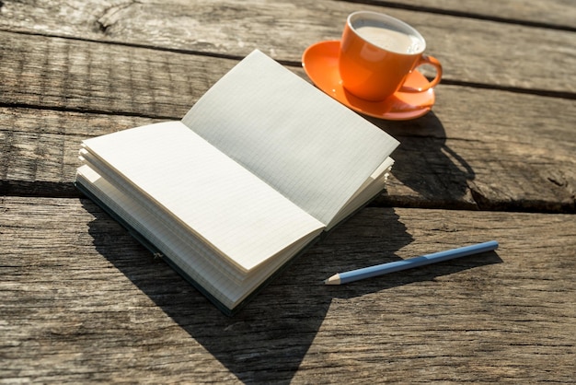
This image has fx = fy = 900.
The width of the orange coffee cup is 8 centimeters.
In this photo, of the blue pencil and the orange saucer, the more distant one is the orange saucer.
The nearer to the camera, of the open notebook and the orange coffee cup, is the open notebook.
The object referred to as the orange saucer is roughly 14 centimeters long.
